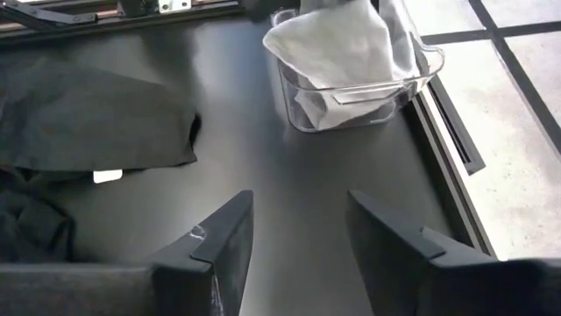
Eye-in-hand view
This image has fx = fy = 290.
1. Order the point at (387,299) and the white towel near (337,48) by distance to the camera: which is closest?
the point at (387,299)
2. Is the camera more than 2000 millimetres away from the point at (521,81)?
nope
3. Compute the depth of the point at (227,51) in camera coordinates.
roughly 437 millimetres
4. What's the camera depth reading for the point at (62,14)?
roughly 434 millimetres
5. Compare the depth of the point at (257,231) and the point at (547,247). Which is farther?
the point at (547,247)
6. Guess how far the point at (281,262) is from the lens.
roughly 312 millimetres
